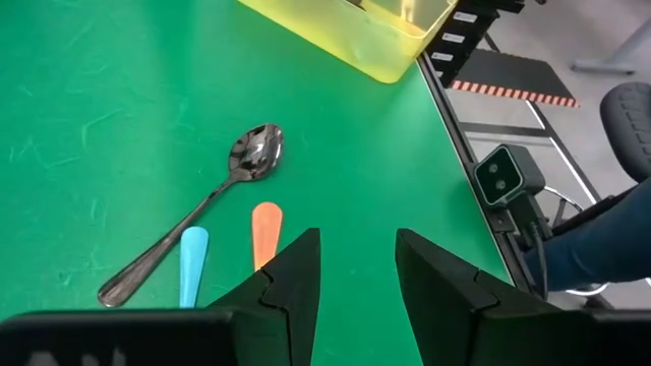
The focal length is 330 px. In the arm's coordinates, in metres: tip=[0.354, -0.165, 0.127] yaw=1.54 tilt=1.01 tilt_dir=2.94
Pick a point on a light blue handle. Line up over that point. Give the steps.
Light blue handle: at (195, 234)
Where the gripper would land: (294, 332)
Offset right in the image ~ -0.073 m
Offset up in the image ~ 0.059 m
Image right, in the arm's axes = (cos(yaw), sin(yaw)) = (cos(1.54), sin(1.54)) = (0.031, 1.000)
Image up, in the arm's axes = (-sin(yaw), cos(yaw)) = (-1.000, 0.031)
Move = offset right * image right + offset up * image up = -0.073 * (0.031, 1.000) + 0.059 * (-1.000, 0.031) = (-0.061, -0.071) m
New position = tip + move = (0.354, -0.165) + (-0.061, -0.071) = (0.293, -0.236) m
Distance to move = sqrt((-0.061)**2 + (-0.071)**2) = 0.094 m
Already lined up (within 0.02 m)? 0.094 >= 0.02, so no
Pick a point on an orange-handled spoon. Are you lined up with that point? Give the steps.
Orange-handled spoon: at (268, 214)
Where the gripper would land: (294, 332)
Offset right in the image ~ -0.026 m
Offset up in the image ~ 0.083 m
Image right, in the arm's axes = (cos(yaw), sin(yaw)) = (cos(1.54), sin(1.54)) = (0.031, 1.000)
Image up, in the arm's axes = (-sin(yaw), cos(yaw)) = (-1.000, 0.031)
Move = offset right * image right + offset up * image up = -0.026 * (0.031, 1.000) + 0.083 * (-1.000, 0.031) = (-0.084, -0.023) m
New position = tip + move = (0.354, -0.165) + (-0.084, -0.023) = (0.270, -0.188) m
Distance to move = sqrt((-0.084)**2 + (-0.023)**2) = 0.087 m
Lined up (within 0.02 m)? 0.087 >= 0.02, so no
